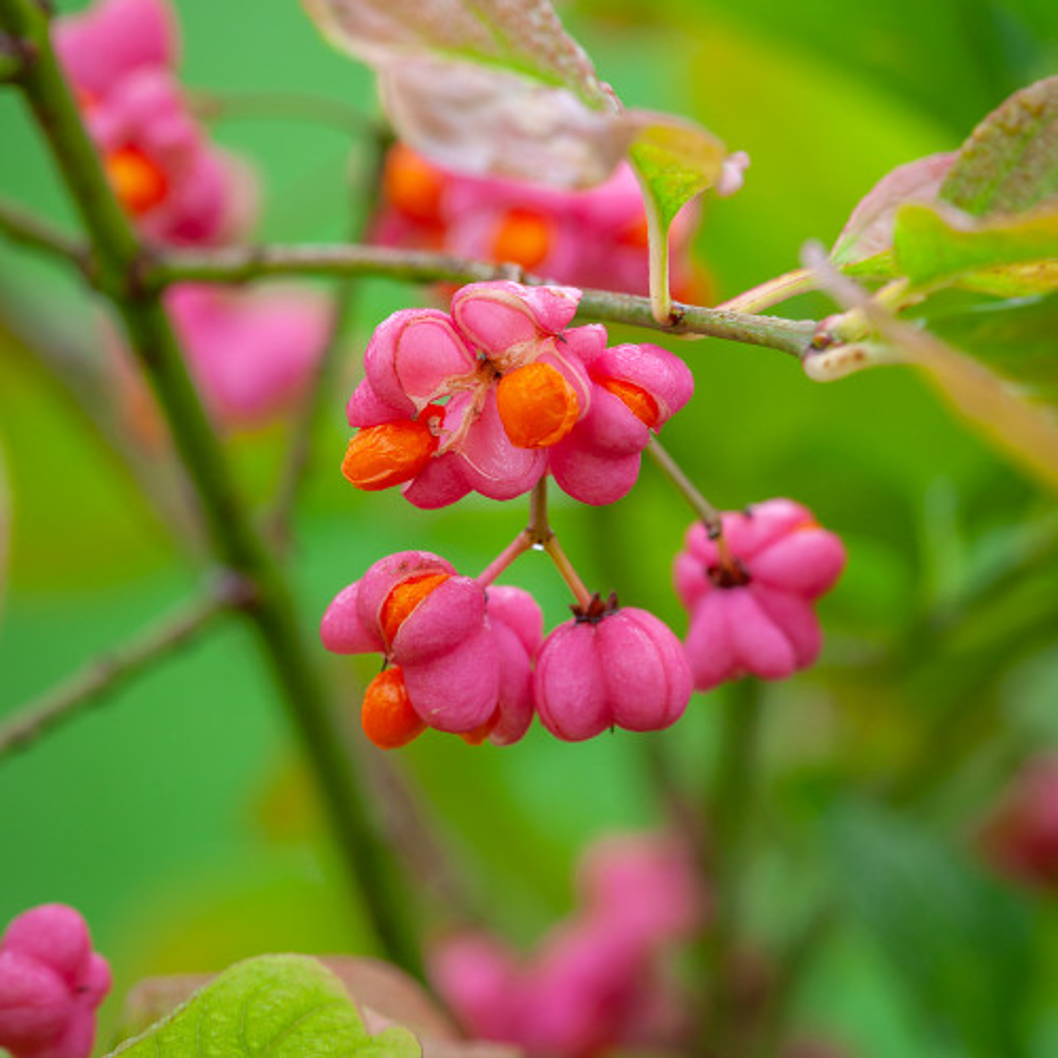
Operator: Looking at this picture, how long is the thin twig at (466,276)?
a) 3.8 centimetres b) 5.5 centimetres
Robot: b
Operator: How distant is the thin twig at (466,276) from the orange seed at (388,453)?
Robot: 2.0 centimetres
